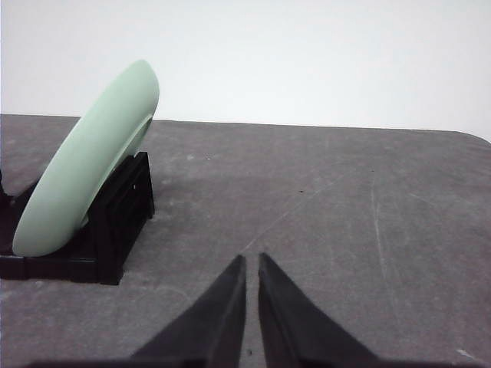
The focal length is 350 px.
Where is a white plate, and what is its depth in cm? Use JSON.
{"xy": [108, 134], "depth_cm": 23.7}
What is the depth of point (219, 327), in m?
0.08
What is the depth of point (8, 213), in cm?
37.9
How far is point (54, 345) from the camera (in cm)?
24.9
